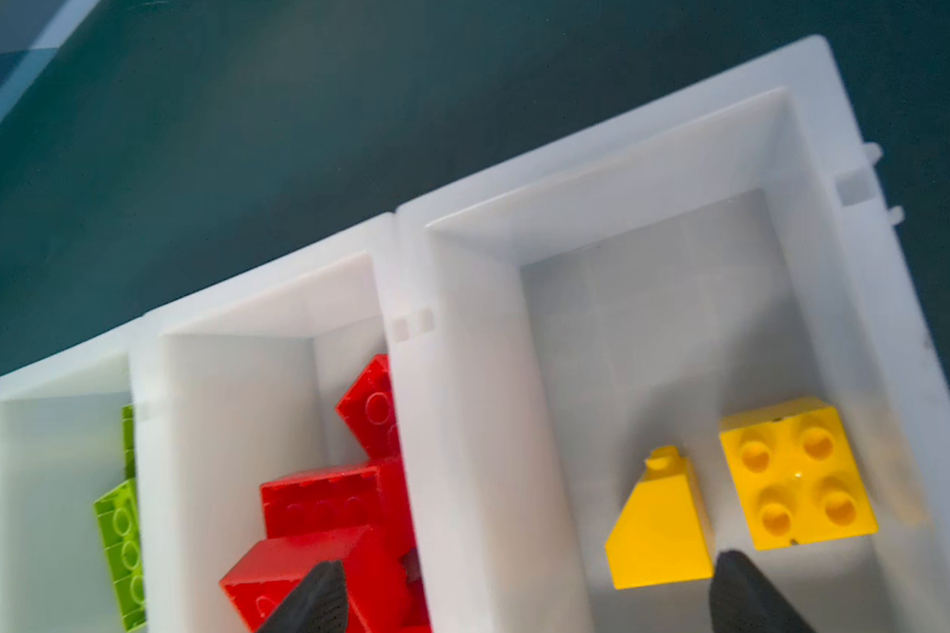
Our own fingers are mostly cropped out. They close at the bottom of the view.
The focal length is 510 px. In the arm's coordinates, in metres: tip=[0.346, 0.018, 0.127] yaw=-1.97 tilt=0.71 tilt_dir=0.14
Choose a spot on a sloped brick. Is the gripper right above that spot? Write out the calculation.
Sloped brick: pixel (662, 529)
Spot straight below the gripper: (619, 470)
Gap right in the picture ≈ 0.019 m
Gap up in the picture ≈ -0.011 m
Picture right, in the arm's axes = (cos(yaw), sin(yaw)) = (cos(-1.97), sin(-1.97)) = (-0.389, -0.921)
Picture up, in the arm's axes = (-sin(yaw), cos(yaw)) = (0.921, -0.389)
Move = gap right × picture right + gap up × picture up = 0.019 × (-0.389, -0.921) + (-0.011) × (0.921, -0.389) = (-0.018, -0.013) m
Goal = tip + move = (0.346, 0.018) + (-0.018, -0.013) = (0.328, 0.005) m
Length of the move = √((-0.018)² + (-0.013)²) = 0.022 m
Lined up (within 0.02 m)? 0.022 ≥ 0.02, so no
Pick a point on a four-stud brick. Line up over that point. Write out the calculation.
Four-stud brick: pixel (796, 475)
Spot straight below the gripper: (619, 470)
Gap right in the picture ≈ 0.057 m
Gap up in the picture ≈ 0.009 m
Picture right, in the arm's axes = (cos(yaw), sin(yaw)) = (cos(-1.97), sin(-1.97)) = (-0.389, -0.921)
Picture up, in the arm's axes = (-sin(yaw), cos(yaw)) = (0.921, -0.389)
Move = gap right × picture right + gap up × picture up = 0.057 × (-0.389, -0.921) + 0.009 × (0.921, -0.389) = (-0.014, -0.056) m
Goal = tip + move = (0.346, 0.018) + (-0.014, -0.056) = (0.332, -0.038) m
Length of the move = √((-0.014)² + (-0.056)²) = 0.058 m
Already lined up (within 0.02 m)? 0.058 ≥ 0.02, so no
